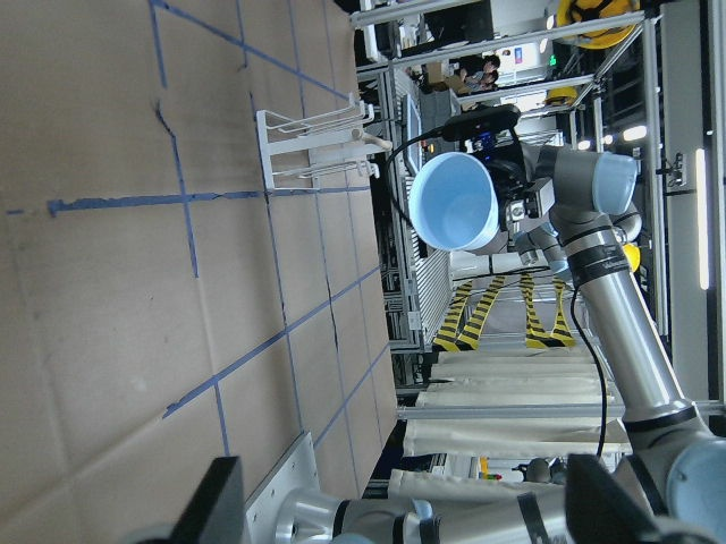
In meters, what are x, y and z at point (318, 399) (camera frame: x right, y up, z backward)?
(-0.098, -0.253, -1.034)

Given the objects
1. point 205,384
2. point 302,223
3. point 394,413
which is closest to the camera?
point 205,384

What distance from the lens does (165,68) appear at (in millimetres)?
648

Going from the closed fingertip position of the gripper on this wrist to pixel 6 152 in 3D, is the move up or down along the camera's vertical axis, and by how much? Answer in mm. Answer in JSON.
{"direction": "up", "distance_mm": 157}

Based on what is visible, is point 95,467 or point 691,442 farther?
point 691,442

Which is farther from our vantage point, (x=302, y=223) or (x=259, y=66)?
(x=302, y=223)

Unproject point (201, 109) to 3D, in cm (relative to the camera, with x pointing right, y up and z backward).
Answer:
(-22.7, 22.2, -71.7)

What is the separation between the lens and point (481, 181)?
0.433m

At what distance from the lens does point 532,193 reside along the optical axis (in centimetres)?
49.1

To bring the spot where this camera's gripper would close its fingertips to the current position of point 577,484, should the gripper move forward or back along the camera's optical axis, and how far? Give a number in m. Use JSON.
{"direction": "back", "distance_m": 0.023}

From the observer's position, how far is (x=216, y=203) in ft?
2.405

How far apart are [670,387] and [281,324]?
23.20 inches

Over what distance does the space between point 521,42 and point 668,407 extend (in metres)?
1.404

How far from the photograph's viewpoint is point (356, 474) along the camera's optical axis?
3.997 feet

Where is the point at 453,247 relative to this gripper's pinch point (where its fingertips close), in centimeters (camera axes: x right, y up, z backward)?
(5.8, 7.8, -27.0)

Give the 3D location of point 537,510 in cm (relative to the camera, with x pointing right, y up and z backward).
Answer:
(19.6, -27.7, -60.6)

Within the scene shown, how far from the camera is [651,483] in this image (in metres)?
0.568

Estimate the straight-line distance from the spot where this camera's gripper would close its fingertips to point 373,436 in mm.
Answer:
1276

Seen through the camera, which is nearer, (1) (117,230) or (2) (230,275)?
(1) (117,230)

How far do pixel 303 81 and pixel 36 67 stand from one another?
2.265 ft

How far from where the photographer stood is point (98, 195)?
20.65 inches

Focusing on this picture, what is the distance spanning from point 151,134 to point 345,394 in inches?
29.90

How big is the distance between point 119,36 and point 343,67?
887mm

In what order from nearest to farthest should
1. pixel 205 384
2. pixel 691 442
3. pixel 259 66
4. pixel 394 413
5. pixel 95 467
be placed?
pixel 95 467
pixel 691 442
pixel 205 384
pixel 259 66
pixel 394 413

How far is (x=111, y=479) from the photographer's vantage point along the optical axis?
0.510 m

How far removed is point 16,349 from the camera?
42.5cm

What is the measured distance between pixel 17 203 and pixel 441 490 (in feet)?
6.153
